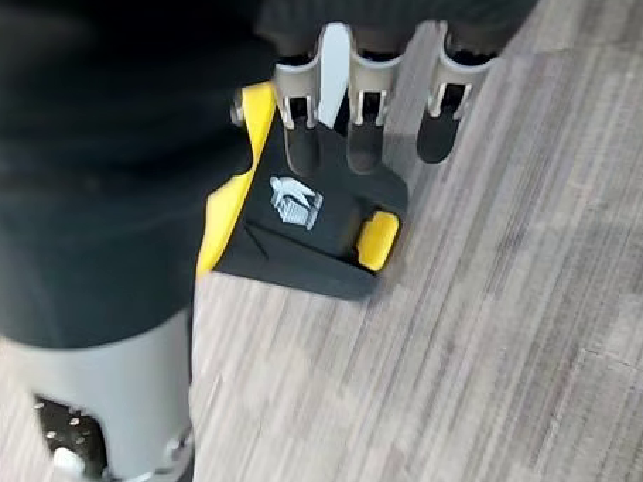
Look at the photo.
> For this image, determine the depth of the spot at x=633, y=304. Use cm. Use a full sentence.
Along the camera's viewing axis, the spot at x=633, y=304 is 60.8 centimeters out.
> For this image, determine the depth of the spot at x=632, y=57. Use cm. Use a full sentence.
Along the camera's viewing axis, the spot at x=632, y=57 is 69.3 centimeters out.
> For this image, determine the depth of the spot at x=638, y=84. Use cm. Use a full sentence.
Along the camera's viewing axis, the spot at x=638, y=84 is 67.9 centimeters out.
